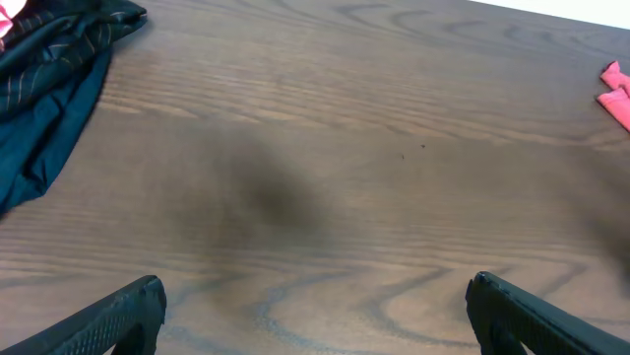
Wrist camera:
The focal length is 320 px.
How much approach distance remains between the fingertips and the navy-blue garment located at x=39, y=129? Answer in a sentence.
Answer: The axial distance from the jaws to the navy-blue garment located at x=39, y=129 is 8.5 in.
By how much, and which way, is the navy-blue garment located at x=39, y=129 off to the side of the gripper? Answer in a sentence.
Answer: The TCP must translate sideways to align with the navy-blue garment located at x=39, y=129, by 10.3 in to the left.
